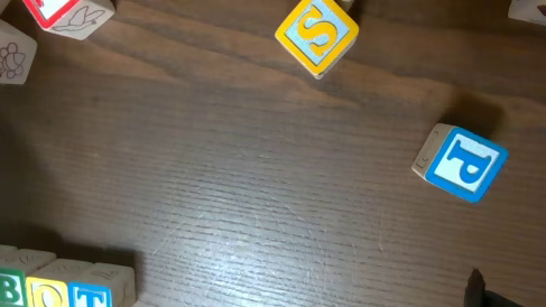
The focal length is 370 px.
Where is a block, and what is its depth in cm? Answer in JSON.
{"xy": [460, 160], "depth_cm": 17.6}
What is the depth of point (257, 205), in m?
0.23
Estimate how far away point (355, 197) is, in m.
0.22
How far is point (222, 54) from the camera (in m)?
0.21
